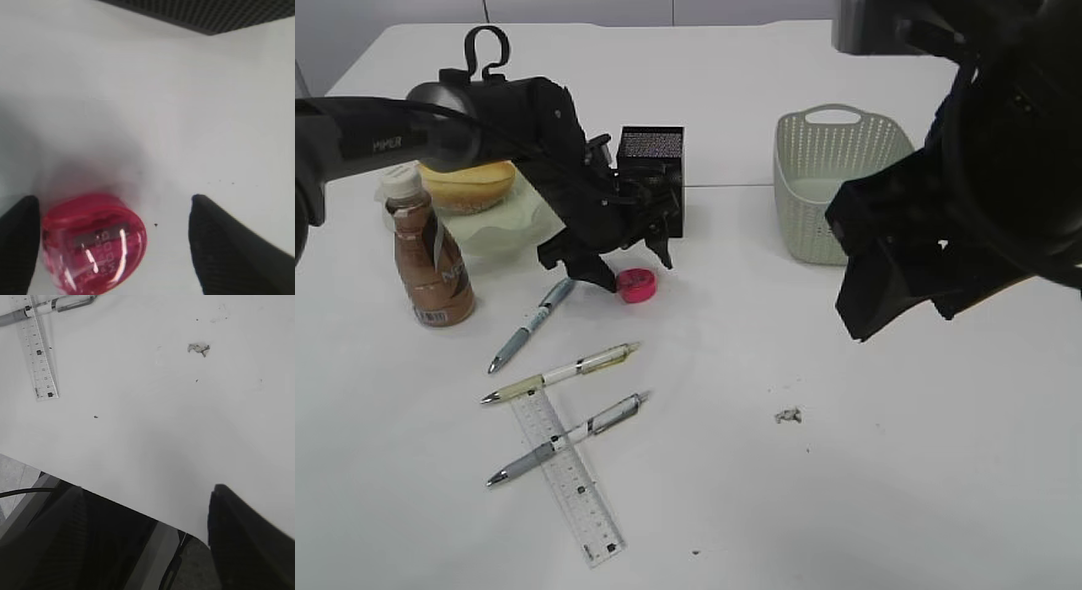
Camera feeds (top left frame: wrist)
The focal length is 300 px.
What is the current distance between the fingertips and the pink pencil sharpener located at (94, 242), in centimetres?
1.2 cm
